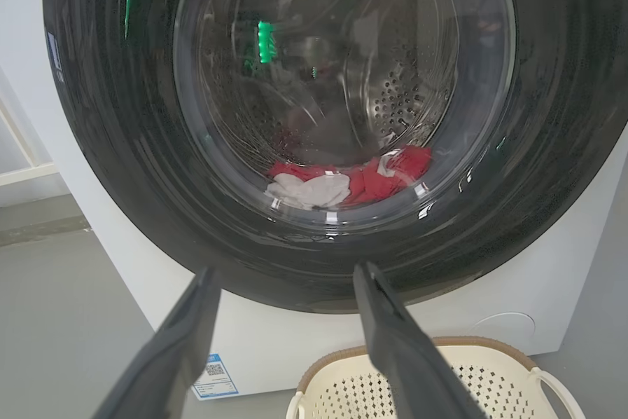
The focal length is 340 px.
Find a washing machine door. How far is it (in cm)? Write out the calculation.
Location: (550, 145)
Endpoints: (77, 141), (615, 141)
Apparent size = 615 - 77 = 538 px
Real size ≈ 44.9 cm
Distance = focal length · real size / apparent size = 340 · 44.9 / 538 = 28.4 cm
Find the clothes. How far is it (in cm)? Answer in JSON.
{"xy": [365, 180], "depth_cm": 39.7}
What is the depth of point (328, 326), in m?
0.444
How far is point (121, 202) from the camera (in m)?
0.314
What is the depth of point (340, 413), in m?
0.452
